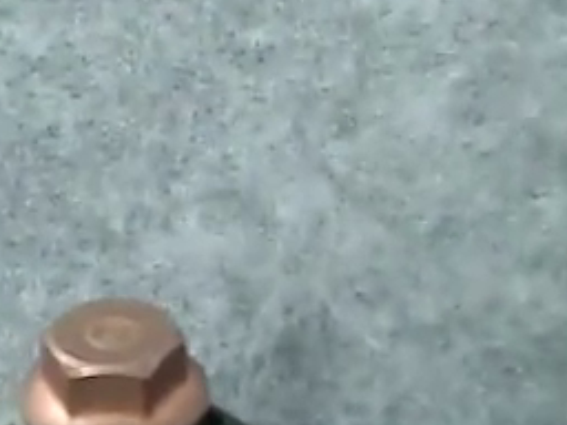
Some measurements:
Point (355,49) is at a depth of 0.21 metres.
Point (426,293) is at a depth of 0.18 metres.
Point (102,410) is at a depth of 0.11 metres.
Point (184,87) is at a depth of 0.20 metres.
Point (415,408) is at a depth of 0.17 metres.
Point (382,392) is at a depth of 0.17 metres.
